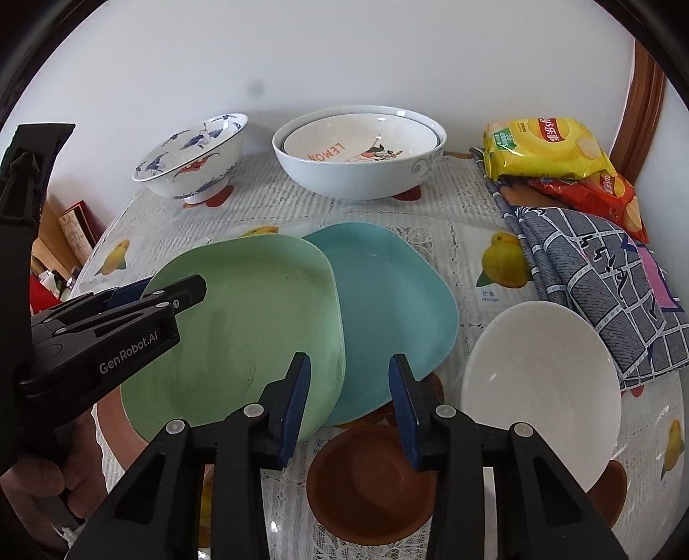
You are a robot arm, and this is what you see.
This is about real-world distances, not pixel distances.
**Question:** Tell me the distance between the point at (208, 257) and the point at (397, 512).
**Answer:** 20.5 centimeters.

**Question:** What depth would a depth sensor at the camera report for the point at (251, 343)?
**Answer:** 15.9 centimeters.

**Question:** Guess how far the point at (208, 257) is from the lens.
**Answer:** 17.1 centimeters.

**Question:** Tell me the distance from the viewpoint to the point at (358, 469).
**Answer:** 12.7 centimeters.

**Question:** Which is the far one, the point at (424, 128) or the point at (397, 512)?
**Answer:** The point at (424, 128).

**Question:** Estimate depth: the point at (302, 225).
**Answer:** 25.7 centimeters.

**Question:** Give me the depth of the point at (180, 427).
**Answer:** 6.3 centimeters.

